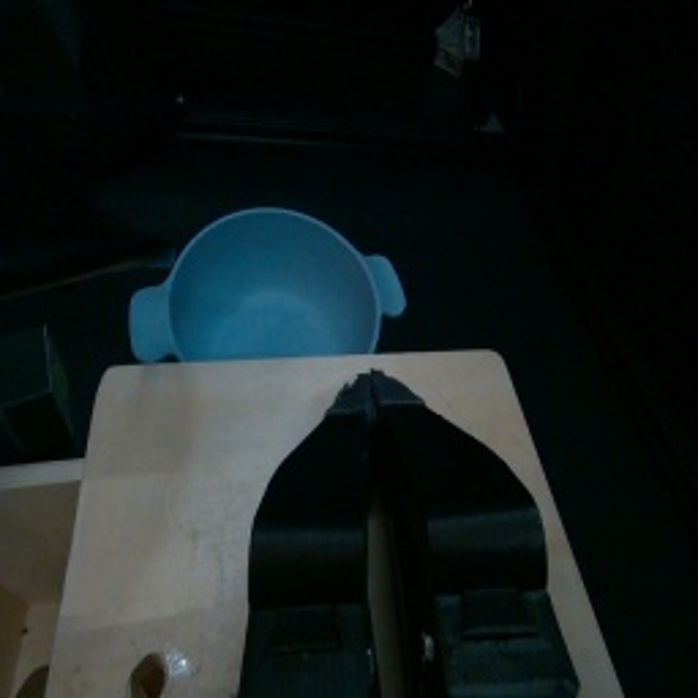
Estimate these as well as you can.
<question>In this picture, how far from the camera is the surface at (508, 633)? Use cm.</question>
<answer>6.8 cm</answer>
<question>The surface at (344, 563) closer than the surface at (494, 440)?</question>
<answer>Yes</answer>
<question>How far off is the surface at (464, 603) from the surface at (494, 440)? Use cm.</question>
<answer>9.2 cm</answer>
<question>What's the range from the camera to the surface at (459, 623)? Use cm.</question>
<answer>7.0 cm</answer>
<question>I need the actual distance from the surface at (497, 552) to the surface at (459, 623), not the on-screen one. Use cm.</question>
<answer>1.1 cm</answer>
